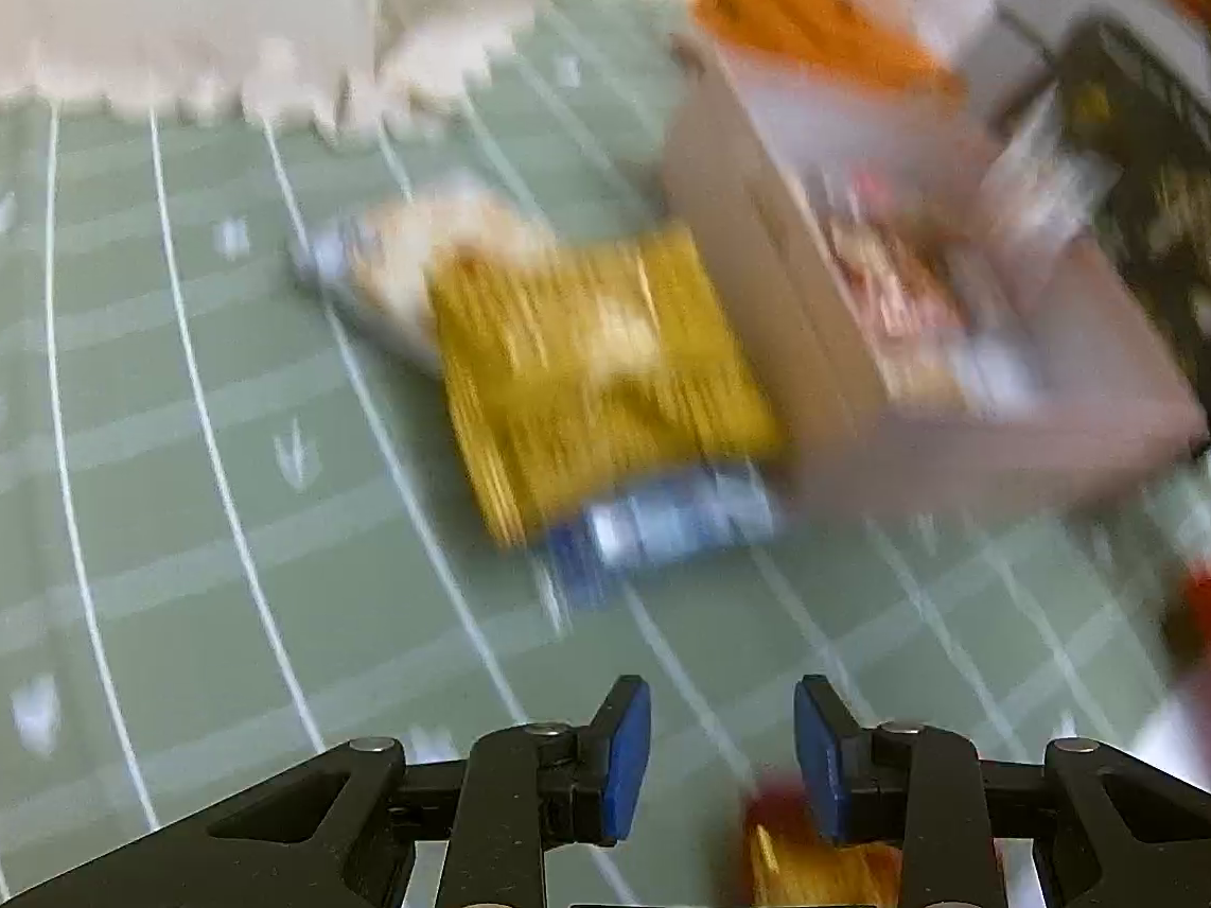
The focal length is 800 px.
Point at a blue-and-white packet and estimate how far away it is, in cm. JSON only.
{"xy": [657, 531], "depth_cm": 22.4}
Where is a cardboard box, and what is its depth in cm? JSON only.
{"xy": [822, 310], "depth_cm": 24.0}
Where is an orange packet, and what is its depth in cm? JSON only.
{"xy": [802, 22], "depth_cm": 38.6}
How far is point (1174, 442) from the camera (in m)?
0.305
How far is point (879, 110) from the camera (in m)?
0.348
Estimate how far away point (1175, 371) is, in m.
0.316
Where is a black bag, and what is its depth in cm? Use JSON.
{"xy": [1204, 215], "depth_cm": 32.9}
